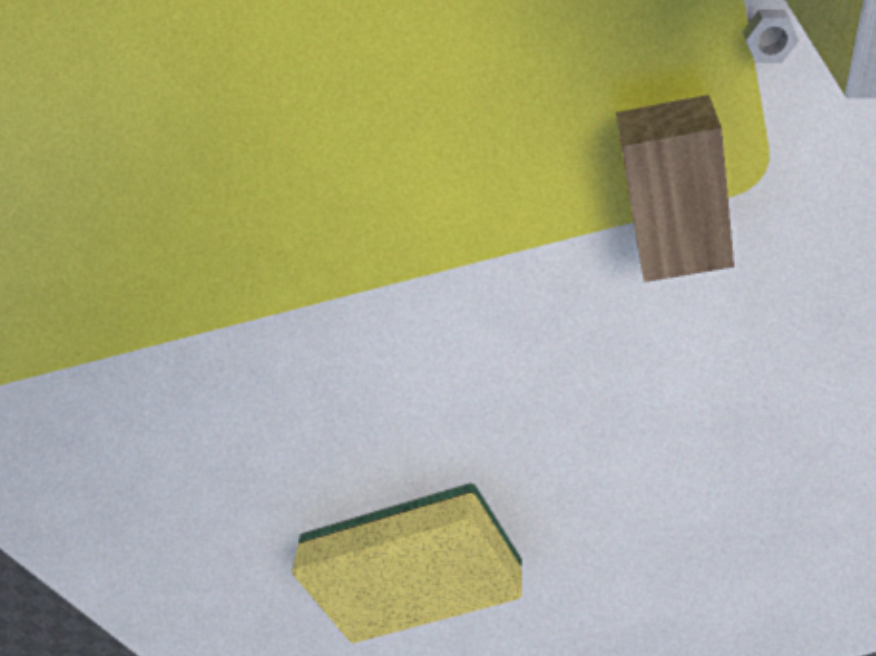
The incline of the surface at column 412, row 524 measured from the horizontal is 89 deg.
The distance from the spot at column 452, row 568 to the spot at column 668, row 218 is 0.220 meters.
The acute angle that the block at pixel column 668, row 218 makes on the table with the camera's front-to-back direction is 19 deg.
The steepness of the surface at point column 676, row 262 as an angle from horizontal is 0 deg.
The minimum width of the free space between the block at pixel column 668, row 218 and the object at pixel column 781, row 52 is 0.021 meters.
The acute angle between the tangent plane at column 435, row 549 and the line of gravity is 90 deg.
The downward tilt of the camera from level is 53 deg.
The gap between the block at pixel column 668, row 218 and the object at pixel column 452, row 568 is 0.157 meters.
